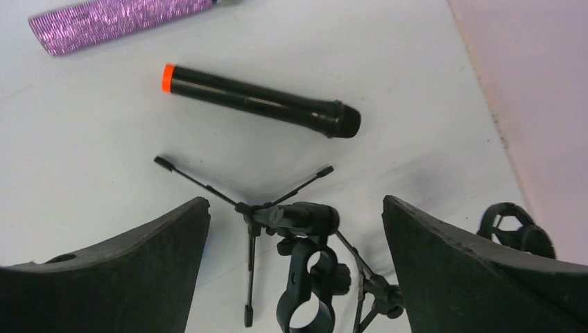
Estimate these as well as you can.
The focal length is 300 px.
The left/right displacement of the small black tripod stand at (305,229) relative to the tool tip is 5 mm to the right.
